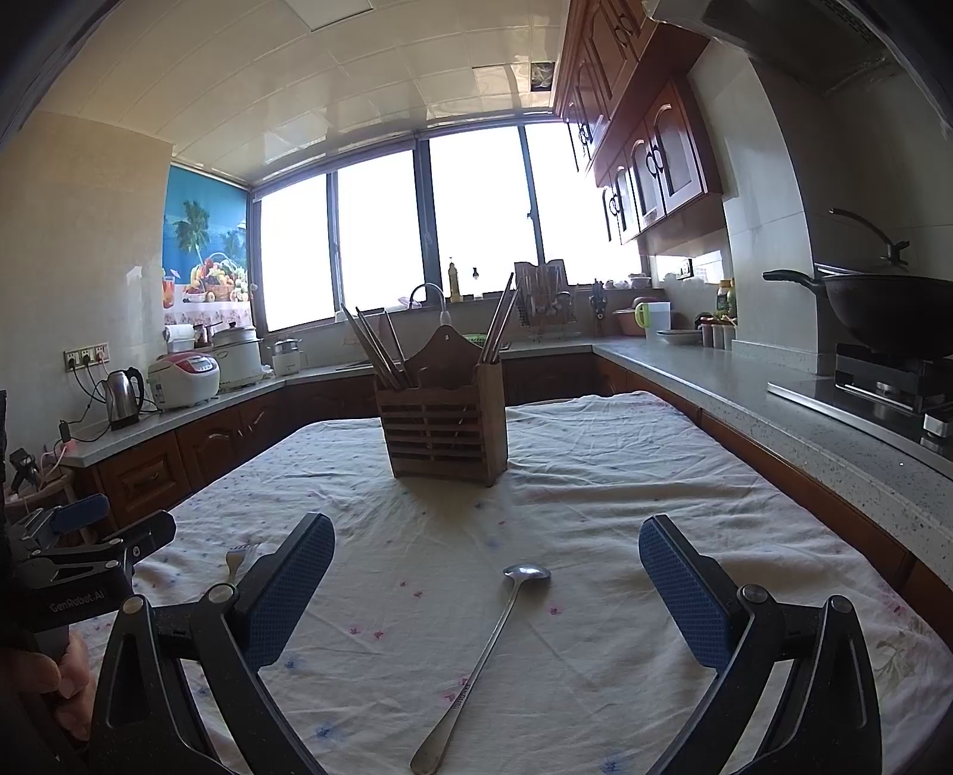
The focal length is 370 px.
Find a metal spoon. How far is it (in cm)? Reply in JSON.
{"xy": [530, 574], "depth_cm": 23.0}
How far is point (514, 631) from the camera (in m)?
0.188
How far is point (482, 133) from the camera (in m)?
1.731
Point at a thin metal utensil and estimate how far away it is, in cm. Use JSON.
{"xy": [484, 351], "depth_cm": 39.3}
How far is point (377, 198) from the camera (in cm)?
190.8
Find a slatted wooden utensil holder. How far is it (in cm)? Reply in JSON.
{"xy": [445, 428], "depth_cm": 40.0}
